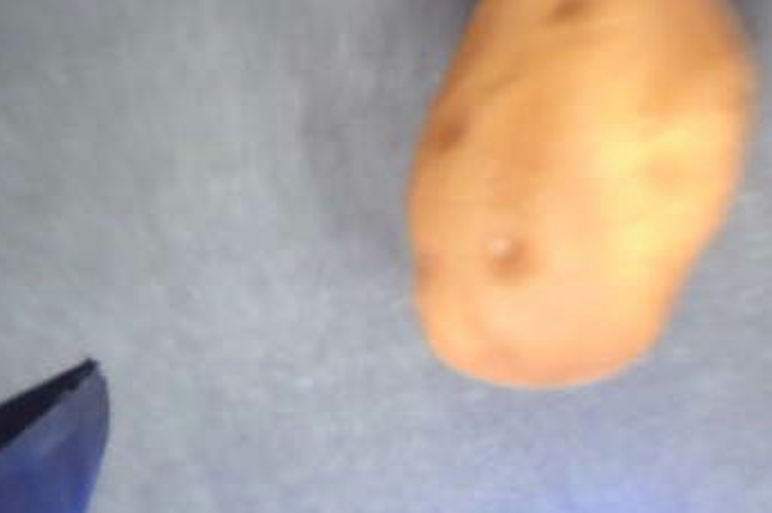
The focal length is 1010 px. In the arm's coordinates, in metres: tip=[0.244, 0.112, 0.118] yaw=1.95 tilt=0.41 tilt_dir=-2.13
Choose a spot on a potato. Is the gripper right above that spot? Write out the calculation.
Potato: at (586, 154)
Going straight down, the gripper lands at: (553, 313)
Offset right in the picture ≈ 0.006 m
Offset up in the picture ≈ 0.031 m
Picture right, in the arm's axes = (cos(yaw), sin(yaw)) = (cos(1.95), sin(1.95)) = (-0.370, 0.929)
Picture up, in the arm's axes = (-sin(yaw), cos(yaw)) = (-0.929, -0.370)
Move = offset right · picture right + offset up · picture up = 0.006 · (-0.370, 0.929) + 0.031 · (-0.929, -0.370) = (-0.031, -0.006) m
New position = tip + move = (0.244, 0.112) + (-0.031, -0.006) = (0.213, 0.106) m
Distance to move = √((-0.031)² + (-0.006)²) = 0.032 m
Lined up (within 0.02 m)? 0.032 ≥ 0.02, so no
